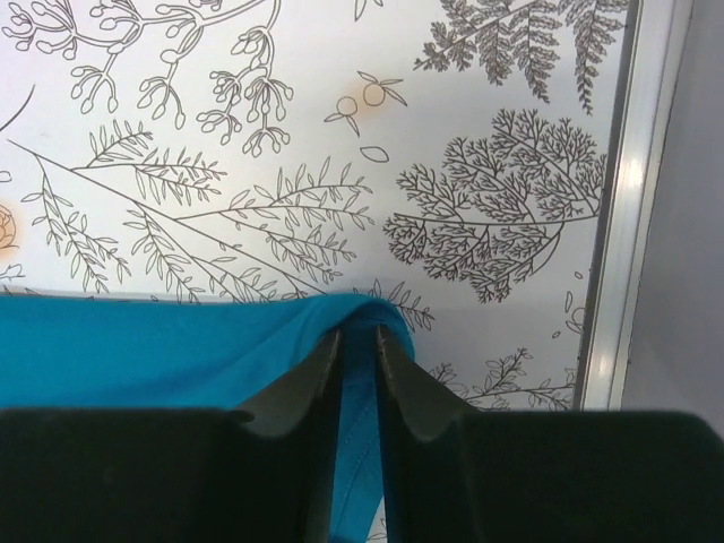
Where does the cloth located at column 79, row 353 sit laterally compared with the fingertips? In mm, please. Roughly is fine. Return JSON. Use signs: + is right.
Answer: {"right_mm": -103}
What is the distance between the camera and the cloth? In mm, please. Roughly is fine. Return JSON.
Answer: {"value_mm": 163}
